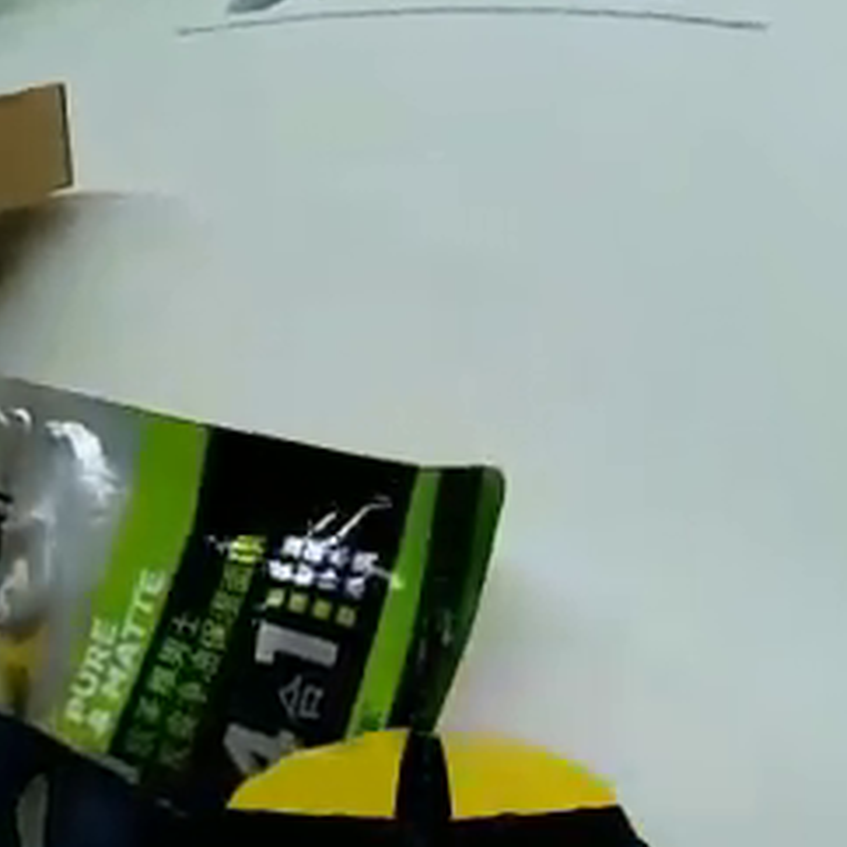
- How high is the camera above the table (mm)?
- The camera is at 140 millimetres.
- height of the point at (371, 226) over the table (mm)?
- Its height is 0 millimetres.
